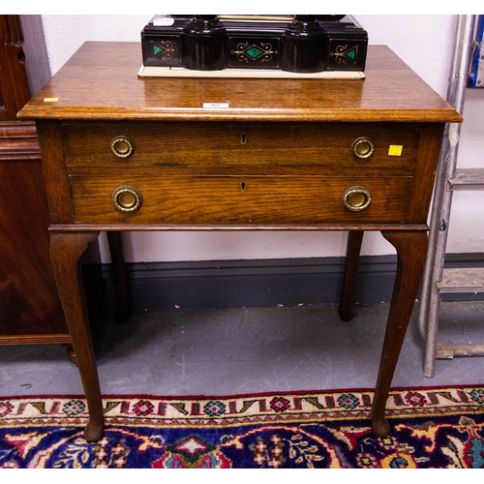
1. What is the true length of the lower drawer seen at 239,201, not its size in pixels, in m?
0.55m
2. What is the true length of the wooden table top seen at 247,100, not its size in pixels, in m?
0.67m
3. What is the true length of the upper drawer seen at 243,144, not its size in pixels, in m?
0.56m
